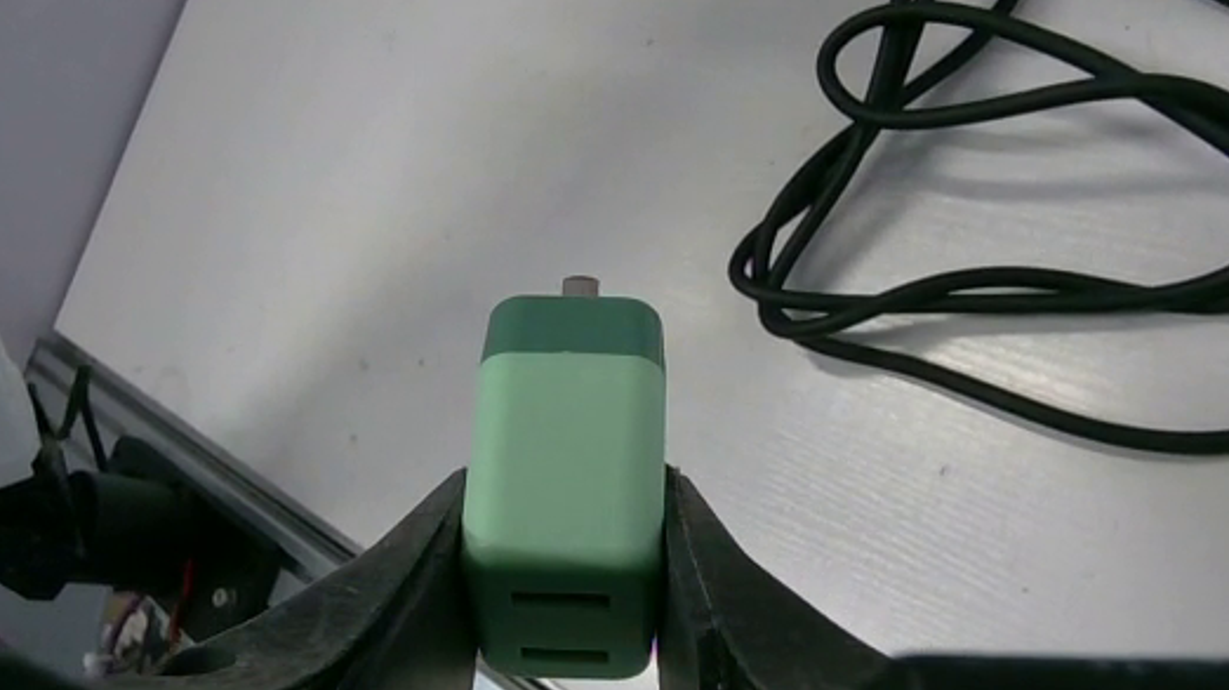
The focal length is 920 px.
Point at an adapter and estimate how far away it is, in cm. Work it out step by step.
Location: (568, 455)
Endpoints: (464, 480), (665, 480)
Size in pixels = 665 - 464 = 201 px
Actual size: about 2.6 cm
Depth = focal length * actual size / size in pixels = 920 * 2.6 / 201 = 11.9 cm
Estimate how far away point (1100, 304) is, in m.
0.284
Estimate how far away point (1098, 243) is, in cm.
29.9
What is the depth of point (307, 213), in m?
0.571
